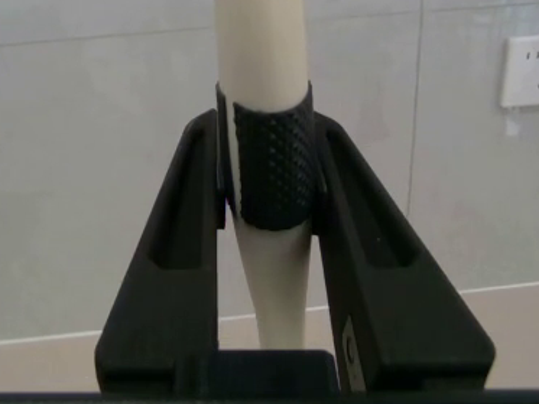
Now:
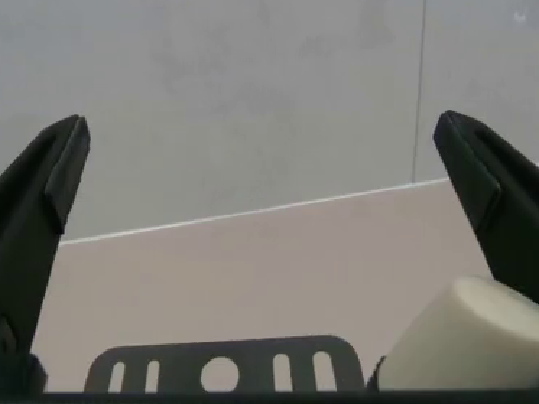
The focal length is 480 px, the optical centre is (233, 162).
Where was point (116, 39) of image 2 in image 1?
[126, 147]
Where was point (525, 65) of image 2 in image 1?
[508, 190]
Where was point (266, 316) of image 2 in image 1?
out of view
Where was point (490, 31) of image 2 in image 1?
[475, 158]
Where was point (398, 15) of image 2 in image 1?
[388, 139]
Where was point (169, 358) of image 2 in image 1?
out of view
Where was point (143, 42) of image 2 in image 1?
[151, 151]
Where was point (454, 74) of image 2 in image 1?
[441, 195]
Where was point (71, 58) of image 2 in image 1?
[83, 162]
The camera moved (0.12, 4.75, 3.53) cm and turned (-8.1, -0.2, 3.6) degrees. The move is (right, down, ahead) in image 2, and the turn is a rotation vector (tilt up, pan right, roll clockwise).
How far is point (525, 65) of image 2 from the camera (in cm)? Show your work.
In image 1: (508, 190)
Lens distortion: small
With the camera's turn undone = (508, 190) rotated by (8.1, 0.2, -3.6) degrees = (511, 105)
Shift in y = 105 - 65 = 40 px
Pixels from centre = 105 - 162 = -57 px
Depth = (focal length × move down - pixels from centre × move ahead) / shift = (480 × 4.75 - (-57) × 3.53) / 40 = (2280 - (-201.21)) / 40 = 2481.21 / 40 = 62.0 cm
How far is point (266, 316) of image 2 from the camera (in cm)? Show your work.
In image 1: out of view, so can't triangulate
Depth by eye ≈ 51.4 cm
